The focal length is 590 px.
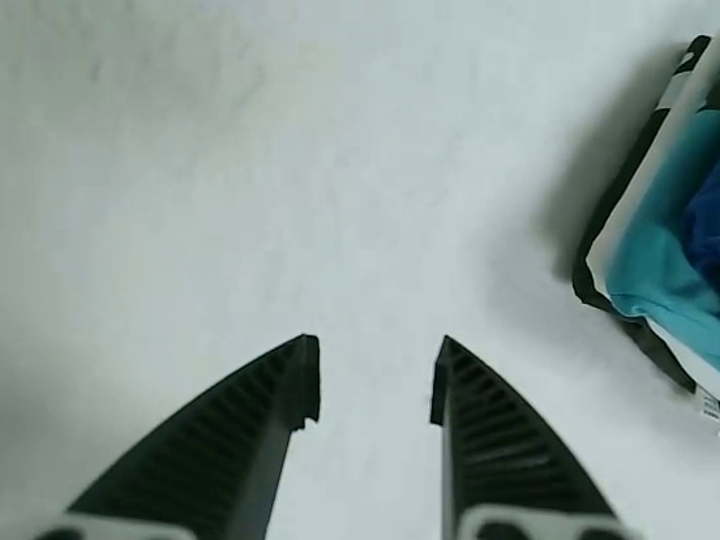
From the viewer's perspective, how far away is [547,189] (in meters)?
0.281

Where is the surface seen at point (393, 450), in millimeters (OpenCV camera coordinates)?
(15, 82, 267)

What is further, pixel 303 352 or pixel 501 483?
pixel 303 352

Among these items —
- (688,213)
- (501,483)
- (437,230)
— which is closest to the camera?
(501,483)

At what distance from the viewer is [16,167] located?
23.9 cm

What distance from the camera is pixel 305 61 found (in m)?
0.260

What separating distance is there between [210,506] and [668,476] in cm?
28.0

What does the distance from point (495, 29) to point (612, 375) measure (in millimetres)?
174

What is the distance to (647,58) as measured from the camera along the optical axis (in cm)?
29.1

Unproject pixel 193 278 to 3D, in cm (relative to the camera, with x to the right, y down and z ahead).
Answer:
(-7.1, 0.4, 25.1)

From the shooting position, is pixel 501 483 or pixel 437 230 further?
pixel 437 230

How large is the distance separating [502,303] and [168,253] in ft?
0.500

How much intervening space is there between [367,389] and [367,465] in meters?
0.034

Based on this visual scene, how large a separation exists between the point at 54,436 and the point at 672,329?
0.254 m

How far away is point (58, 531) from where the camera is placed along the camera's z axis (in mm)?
74

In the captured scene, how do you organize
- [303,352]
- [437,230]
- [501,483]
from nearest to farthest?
[501,483]
[303,352]
[437,230]

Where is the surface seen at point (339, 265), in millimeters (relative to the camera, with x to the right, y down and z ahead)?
(-9, -2, 263)

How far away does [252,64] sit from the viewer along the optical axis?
256 millimetres

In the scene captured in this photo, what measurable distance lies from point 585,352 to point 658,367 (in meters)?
0.040

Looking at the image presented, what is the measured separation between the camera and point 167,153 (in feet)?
0.818

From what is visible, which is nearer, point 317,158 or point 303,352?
point 303,352

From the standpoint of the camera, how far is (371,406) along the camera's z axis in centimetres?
26.5

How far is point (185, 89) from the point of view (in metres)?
0.251
